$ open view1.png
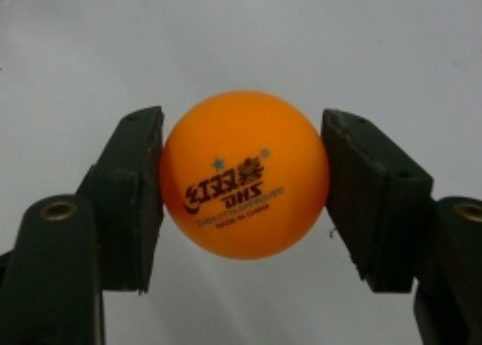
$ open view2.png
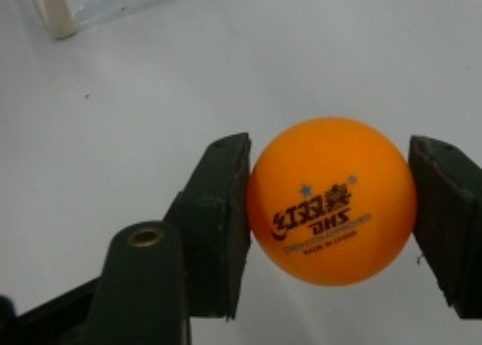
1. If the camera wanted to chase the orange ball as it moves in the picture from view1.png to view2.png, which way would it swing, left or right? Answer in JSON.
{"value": "right"}
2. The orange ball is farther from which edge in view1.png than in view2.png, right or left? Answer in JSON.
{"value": "right"}
